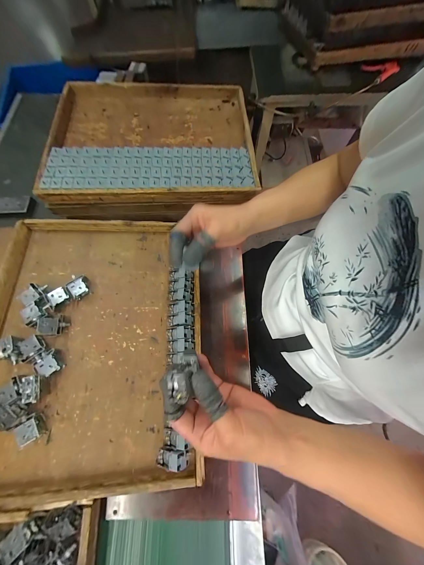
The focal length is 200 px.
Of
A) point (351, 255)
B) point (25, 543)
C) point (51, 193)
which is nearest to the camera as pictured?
point (351, 255)

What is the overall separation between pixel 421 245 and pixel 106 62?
108.3 centimetres

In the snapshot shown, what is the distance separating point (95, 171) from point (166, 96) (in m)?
0.338

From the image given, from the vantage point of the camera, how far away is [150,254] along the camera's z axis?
0.484m

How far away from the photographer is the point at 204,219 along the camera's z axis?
28.7cm

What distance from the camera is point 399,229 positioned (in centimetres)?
17.1

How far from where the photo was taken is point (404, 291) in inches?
6.35

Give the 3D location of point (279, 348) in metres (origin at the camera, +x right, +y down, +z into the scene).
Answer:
(0.119, 0.115, 0.356)

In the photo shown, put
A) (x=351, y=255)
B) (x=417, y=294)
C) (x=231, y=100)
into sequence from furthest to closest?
(x=231, y=100), (x=351, y=255), (x=417, y=294)

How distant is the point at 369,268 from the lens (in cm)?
19.3

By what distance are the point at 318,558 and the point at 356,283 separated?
845 mm

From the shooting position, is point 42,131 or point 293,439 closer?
point 293,439

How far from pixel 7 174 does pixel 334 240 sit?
930mm

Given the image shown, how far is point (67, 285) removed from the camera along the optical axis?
41.2cm

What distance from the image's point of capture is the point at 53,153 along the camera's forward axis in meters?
0.449

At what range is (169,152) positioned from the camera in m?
0.484

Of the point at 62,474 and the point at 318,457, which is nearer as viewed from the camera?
the point at 318,457

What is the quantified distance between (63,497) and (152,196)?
0.536m

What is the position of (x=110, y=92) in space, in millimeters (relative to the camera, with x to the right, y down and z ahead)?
(-272, -511, 547)

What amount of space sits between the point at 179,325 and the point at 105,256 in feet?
0.799

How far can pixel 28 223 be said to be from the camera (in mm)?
442

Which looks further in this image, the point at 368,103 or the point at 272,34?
the point at 272,34

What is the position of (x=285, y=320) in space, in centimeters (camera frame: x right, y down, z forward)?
(12.4, 6.3, 34.2)
